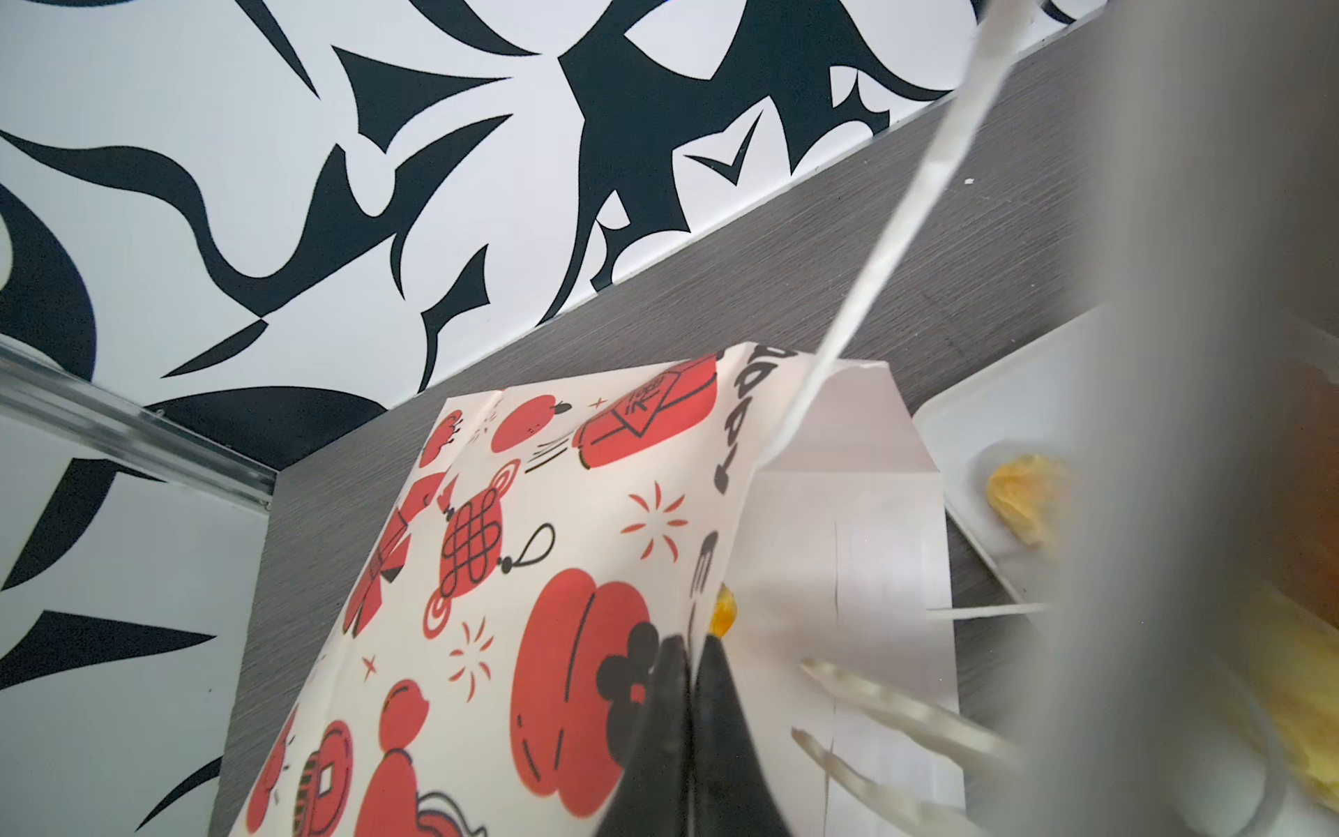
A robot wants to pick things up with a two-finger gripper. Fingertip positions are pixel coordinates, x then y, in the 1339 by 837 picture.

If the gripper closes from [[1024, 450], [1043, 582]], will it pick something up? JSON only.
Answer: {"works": true}

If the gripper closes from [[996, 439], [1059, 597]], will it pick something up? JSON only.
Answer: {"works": true}

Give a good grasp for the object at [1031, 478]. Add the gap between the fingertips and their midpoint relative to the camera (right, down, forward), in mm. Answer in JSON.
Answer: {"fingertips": [[962, 488], [1083, 528]], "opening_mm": 56, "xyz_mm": [184, 54, 257]}

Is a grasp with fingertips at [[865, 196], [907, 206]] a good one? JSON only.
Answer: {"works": false, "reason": "finger_hits_object"}

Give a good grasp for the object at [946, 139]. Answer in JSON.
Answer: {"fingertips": [[910, 179], [962, 184]]}

